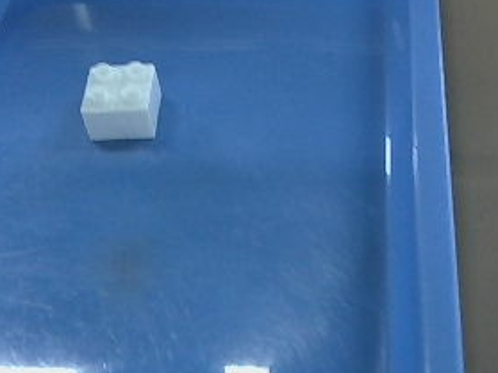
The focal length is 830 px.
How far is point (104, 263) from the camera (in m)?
0.358
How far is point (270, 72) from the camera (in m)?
0.431
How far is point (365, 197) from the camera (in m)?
0.373
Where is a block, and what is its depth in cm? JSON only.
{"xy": [124, 91], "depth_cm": 39.5}
